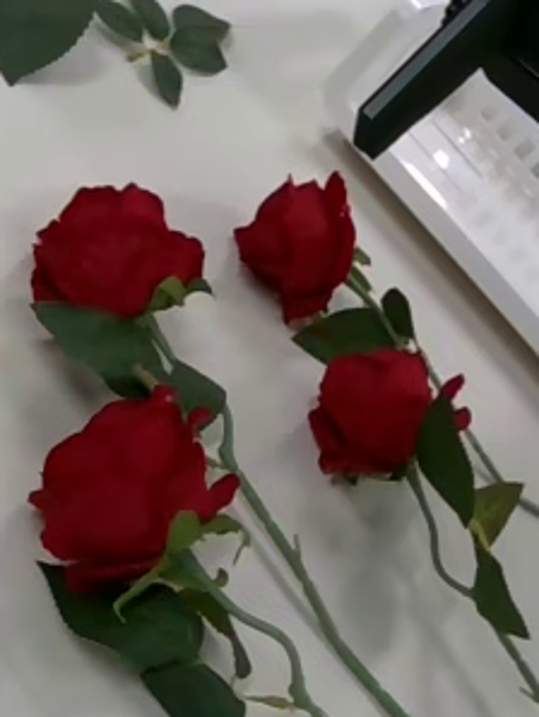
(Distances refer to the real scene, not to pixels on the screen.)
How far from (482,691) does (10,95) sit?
430 mm

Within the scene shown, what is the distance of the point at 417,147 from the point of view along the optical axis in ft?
2.60

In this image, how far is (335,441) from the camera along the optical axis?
19.92 inches

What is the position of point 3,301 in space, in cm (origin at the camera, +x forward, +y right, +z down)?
(45.9, -12.9, -2.8)

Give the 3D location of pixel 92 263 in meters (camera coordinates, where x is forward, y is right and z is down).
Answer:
(0.439, -0.082, -0.044)

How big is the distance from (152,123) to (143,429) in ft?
1.01

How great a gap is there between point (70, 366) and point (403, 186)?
355 millimetres

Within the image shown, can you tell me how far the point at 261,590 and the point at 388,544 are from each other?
10.3 centimetres

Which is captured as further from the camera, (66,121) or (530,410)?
(530,410)

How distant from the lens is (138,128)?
61.0 centimetres

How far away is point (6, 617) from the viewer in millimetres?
369

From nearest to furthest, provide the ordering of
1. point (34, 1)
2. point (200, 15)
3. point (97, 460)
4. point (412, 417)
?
point (97, 460), point (412, 417), point (34, 1), point (200, 15)

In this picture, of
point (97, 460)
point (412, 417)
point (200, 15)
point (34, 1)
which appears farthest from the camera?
point (200, 15)

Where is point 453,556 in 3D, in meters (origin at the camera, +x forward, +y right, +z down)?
(0.554, 0.108, 0.117)

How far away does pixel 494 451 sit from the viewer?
0.65 m

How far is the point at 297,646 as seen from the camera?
0.45 metres

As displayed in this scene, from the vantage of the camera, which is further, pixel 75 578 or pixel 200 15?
pixel 200 15

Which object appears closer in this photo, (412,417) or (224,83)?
(412,417)

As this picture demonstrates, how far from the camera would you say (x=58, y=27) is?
1.896ft

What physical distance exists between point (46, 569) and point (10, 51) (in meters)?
0.33

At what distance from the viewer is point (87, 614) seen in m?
0.38

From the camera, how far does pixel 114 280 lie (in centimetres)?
44.0

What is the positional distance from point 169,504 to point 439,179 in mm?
530
